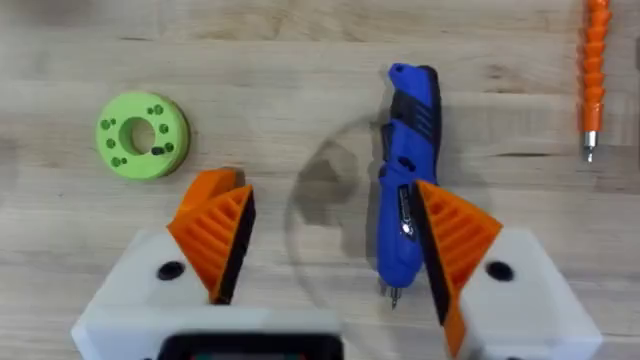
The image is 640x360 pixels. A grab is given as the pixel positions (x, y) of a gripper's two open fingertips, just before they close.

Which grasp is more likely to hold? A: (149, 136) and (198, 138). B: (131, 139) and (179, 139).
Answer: A

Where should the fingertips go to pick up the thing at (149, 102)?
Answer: [[147, 134], [150, 84]]

